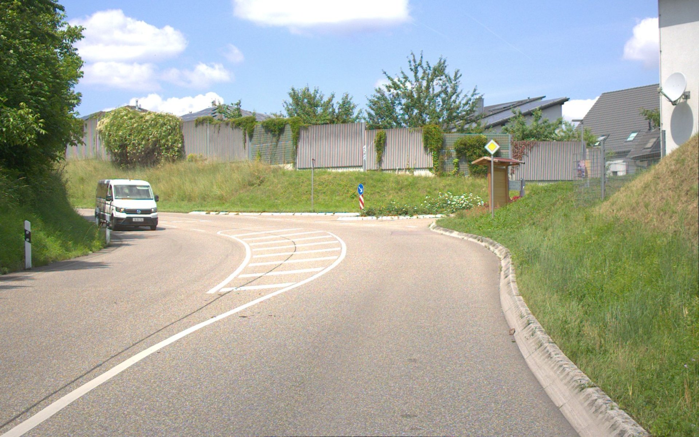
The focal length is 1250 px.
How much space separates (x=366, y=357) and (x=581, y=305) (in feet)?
11.3

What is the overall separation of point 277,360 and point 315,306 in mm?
5870

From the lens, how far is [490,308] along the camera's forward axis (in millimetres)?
17391

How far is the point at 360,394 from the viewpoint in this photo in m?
9.72

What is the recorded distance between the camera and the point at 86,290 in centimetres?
1967

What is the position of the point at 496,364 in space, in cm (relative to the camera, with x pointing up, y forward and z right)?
(-140, 1172, 140)

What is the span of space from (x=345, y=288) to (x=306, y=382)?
10.3 meters

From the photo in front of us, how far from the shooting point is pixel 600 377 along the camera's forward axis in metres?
9.64

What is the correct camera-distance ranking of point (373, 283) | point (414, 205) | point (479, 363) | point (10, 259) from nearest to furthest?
point (479, 363), point (373, 283), point (10, 259), point (414, 205)

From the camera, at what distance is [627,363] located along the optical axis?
9.82 m

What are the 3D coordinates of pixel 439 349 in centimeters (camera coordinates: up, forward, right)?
(-140, 1291, 96)

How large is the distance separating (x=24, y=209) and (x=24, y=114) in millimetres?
2515

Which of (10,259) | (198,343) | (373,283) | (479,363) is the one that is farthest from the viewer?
(10,259)

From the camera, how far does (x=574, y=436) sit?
8.20 m

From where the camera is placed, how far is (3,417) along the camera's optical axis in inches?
334

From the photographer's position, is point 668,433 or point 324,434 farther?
point 324,434

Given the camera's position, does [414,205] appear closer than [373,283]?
No

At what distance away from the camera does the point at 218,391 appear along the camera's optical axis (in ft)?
32.0

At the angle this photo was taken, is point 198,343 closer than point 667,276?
Yes

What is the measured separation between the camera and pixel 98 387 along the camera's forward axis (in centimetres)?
979

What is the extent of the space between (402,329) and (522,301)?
348 centimetres

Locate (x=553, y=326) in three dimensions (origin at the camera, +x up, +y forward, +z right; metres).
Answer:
(-1.20, 13.36, 2.20)

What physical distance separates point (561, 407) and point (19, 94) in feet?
89.3
